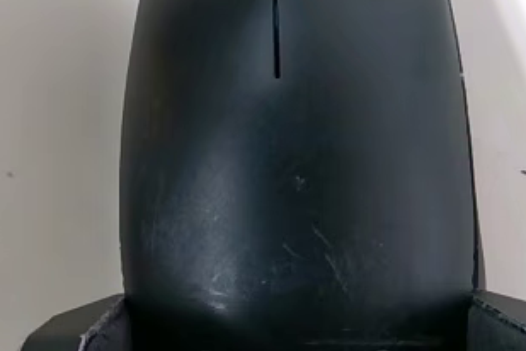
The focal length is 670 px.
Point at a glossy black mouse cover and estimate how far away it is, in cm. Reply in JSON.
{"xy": [302, 247], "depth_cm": 8.7}
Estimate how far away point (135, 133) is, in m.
0.103
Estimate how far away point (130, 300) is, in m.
0.098
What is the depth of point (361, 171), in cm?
8.8
